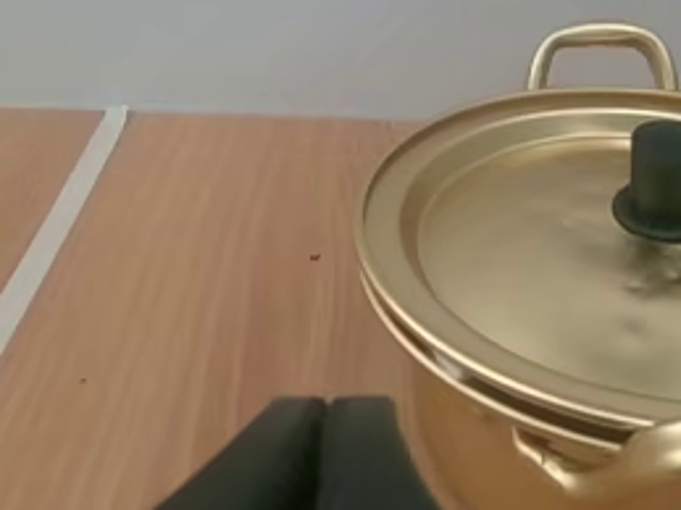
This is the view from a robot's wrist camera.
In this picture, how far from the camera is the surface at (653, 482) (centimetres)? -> 20.1 centimetres
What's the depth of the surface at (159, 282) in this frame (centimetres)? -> 38.9 centimetres
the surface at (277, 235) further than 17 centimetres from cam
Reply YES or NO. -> YES
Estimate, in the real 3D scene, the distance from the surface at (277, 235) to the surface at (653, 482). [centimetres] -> 23.5 centimetres
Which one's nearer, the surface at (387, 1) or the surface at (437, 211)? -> The surface at (437, 211)
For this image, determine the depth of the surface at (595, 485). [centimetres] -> 22.3 centimetres
